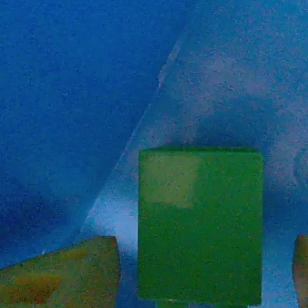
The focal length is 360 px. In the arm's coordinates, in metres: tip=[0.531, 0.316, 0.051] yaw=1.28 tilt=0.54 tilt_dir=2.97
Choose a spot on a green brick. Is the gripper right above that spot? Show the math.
Green brick: pixel (198, 222)
Where the gripper would land: (205, 253)
Error right in the image ≈ -0.001 m
Error up in the image ≈ 0.009 m
Image right, in the arm's axes = (cos(yaw), sin(yaw)) = (cos(1.28), sin(1.28)) = (0.287, 0.958)
Image up, in the arm's axes = (-sin(yaw), cos(yaw)) = (-0.958, 0.287)
Move = error right * image right + error up * image up = -0.001 * (0.287, 0.958) + 0.009 * (-0.958, 0.287) = (-0.009, 0.002) m
Goal = tip + move = (0.531, 0.316) + (-0.009, 0.002) = (0.522, 0.318) m
Distance to move = sqrt((-0.009)^2 + 0.002^2) = 0.009 m
Lined up (within 0.02 m)? 0.009 < 0.02, so yes
